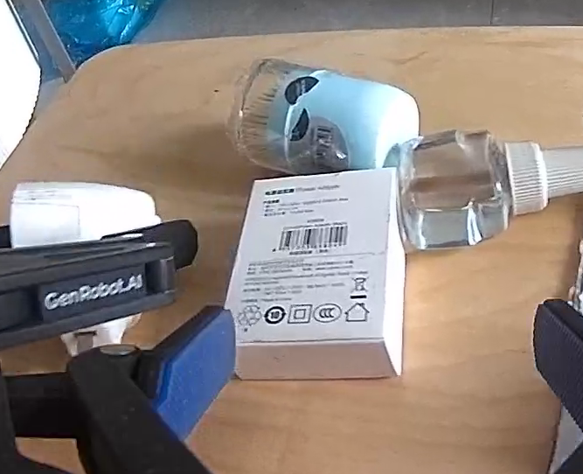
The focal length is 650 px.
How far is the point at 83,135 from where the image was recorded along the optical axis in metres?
0.352

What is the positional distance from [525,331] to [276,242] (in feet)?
0.295

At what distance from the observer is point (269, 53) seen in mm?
354

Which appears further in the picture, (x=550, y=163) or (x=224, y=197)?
(x=224, y=197)

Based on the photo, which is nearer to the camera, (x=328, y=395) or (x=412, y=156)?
(x=328, y=395)

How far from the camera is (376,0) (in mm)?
1068

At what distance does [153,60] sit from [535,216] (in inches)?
10.00

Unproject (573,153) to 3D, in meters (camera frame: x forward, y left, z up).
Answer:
(0.216, -0.100, 0.029)

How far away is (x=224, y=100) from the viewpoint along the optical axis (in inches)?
13.26

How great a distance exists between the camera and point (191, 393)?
10.8 centimetres

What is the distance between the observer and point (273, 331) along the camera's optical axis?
7.99 inches

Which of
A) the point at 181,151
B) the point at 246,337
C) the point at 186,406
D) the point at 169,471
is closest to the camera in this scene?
the point at 169,471

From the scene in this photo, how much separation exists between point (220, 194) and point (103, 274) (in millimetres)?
103

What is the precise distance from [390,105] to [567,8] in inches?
33.39

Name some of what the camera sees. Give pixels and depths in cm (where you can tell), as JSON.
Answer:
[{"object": "blue toothpick jar", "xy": [327, 115], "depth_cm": 24.2}, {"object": "clear bottle", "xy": [458, 193]}, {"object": "white barcode box", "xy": [322, 272], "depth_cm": 21.3}]

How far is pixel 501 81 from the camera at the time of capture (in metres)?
0.285

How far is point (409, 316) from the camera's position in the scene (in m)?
0.223

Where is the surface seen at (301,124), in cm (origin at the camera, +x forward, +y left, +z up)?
(24.6, -0.4, 4.2)
